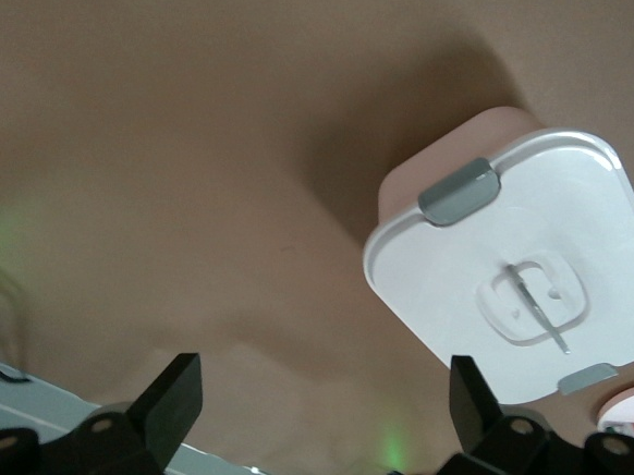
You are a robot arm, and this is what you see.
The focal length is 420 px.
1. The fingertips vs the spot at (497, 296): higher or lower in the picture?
lower
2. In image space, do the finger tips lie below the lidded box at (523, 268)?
yes
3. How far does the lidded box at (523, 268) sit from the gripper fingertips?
~279 millimetres
